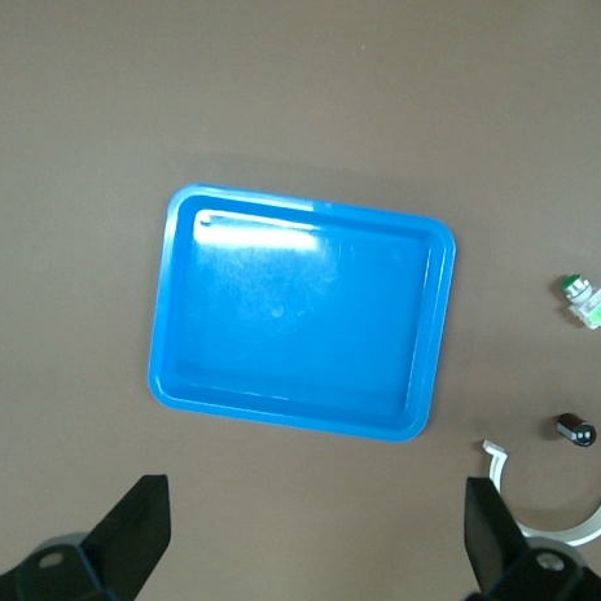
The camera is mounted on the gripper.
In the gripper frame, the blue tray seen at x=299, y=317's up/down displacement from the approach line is 21 mm up.
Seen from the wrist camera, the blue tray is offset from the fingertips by 49 mm to the left.
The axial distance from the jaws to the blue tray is 446 mm.
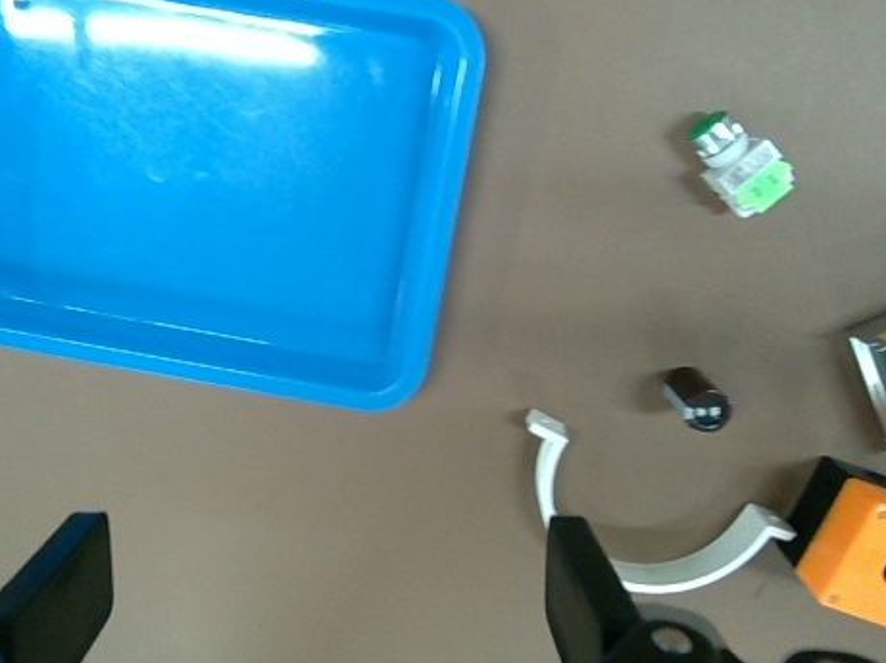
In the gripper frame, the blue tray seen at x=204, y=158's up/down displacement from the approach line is 111 mm up.
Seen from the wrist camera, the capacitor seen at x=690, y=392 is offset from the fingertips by 210 mm to the right.
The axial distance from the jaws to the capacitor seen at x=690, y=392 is 304 mm.
